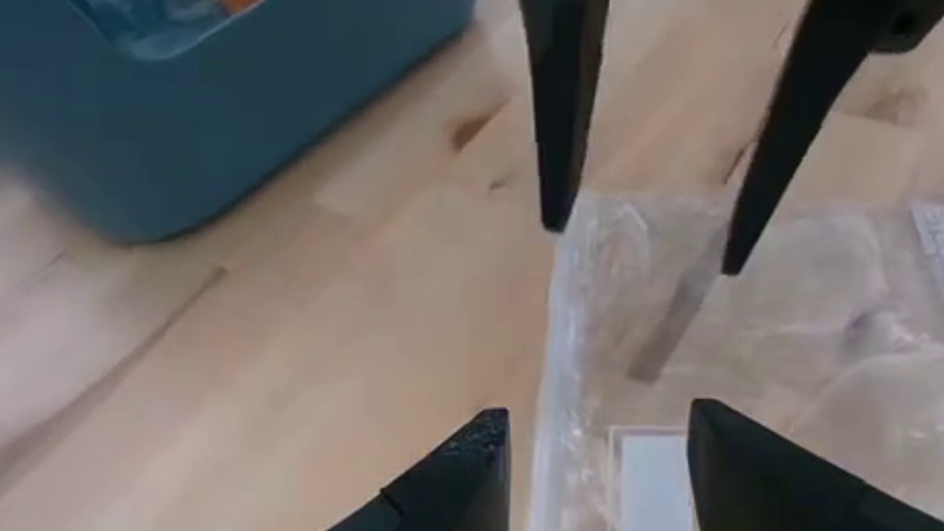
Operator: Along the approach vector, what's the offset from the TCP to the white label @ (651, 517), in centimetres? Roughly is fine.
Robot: 7 centimetres.
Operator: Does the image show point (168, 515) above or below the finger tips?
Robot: Below.
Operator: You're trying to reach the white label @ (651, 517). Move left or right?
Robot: Right.
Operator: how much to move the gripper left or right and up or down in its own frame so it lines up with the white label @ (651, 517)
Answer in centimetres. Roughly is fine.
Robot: 2 centimetres to the right and 7 centimetres down.
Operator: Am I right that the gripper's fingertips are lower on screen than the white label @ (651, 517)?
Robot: No.
